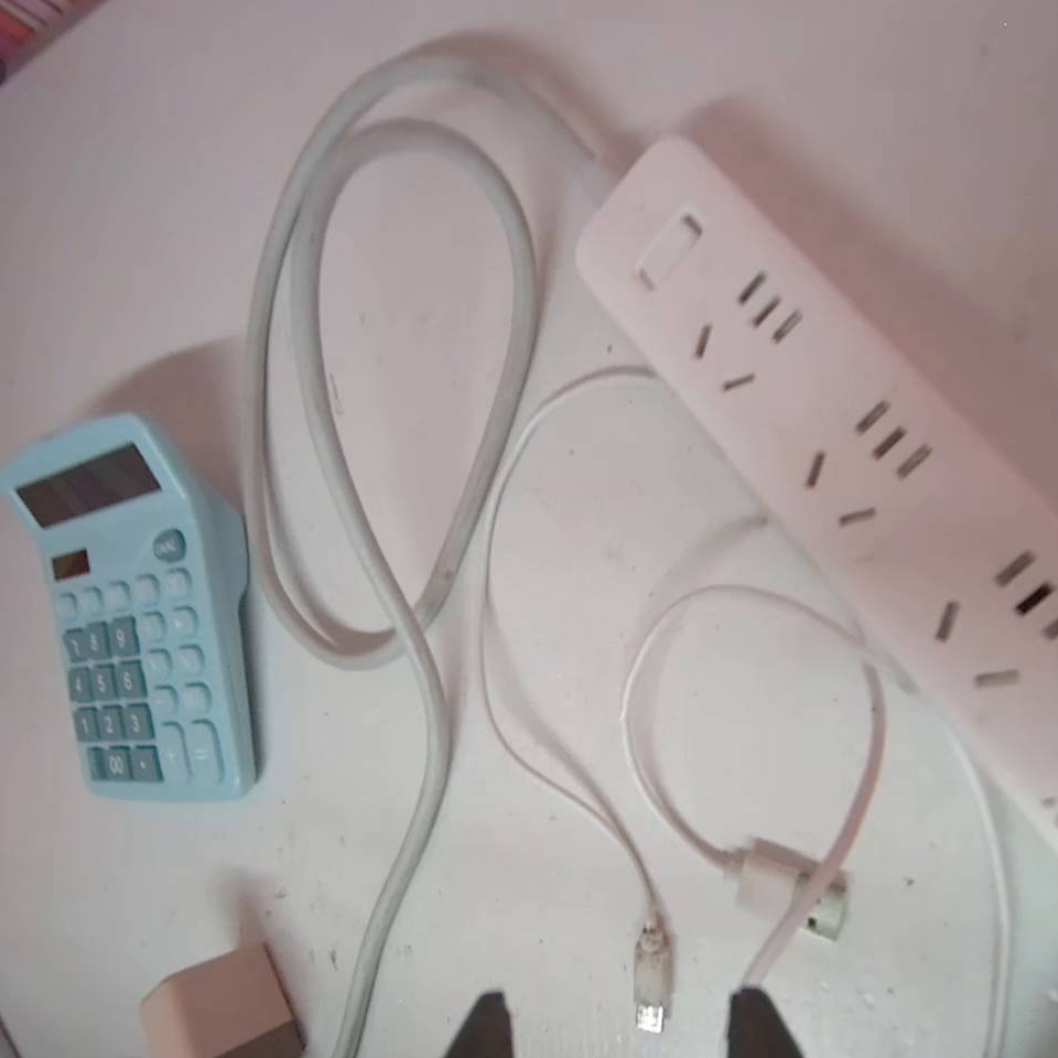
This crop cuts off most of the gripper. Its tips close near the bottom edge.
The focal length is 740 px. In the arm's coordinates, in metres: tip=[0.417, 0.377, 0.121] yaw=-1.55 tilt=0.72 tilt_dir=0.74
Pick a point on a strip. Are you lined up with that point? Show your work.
Strip: pixel (978, 546)
Spot straight below the gripper: (840, 847)
Offset right in the picture ≈ 0.034 m
Offset up in the picture ≈ 0.066 m
Picture right, in the arm's axes = (cos(yaw), sin(yaw)) = (cos(-1.55), sin(-1.55)) = (0.021, -1.000)
Picture up, in the arm's axes = (-sin(yaw), cos(yaw)) = (1.000, 0.021)
Move = offset right * picture right + offset up * picture up = 0.034 * (0.021, -1.000) + 0.066 * (1.000, 0.021) = (0.067, -0.033) m
Goal = tip + move = (0.417, 0.377) + (0.067, -0.033) = (0.484, 0.344) m
Distance to move = sqrt(0.067^2 + (-0.033)^2) = 0.075 m
Lined up (within 0.02 m)? 0.075 >= 0.02, so no
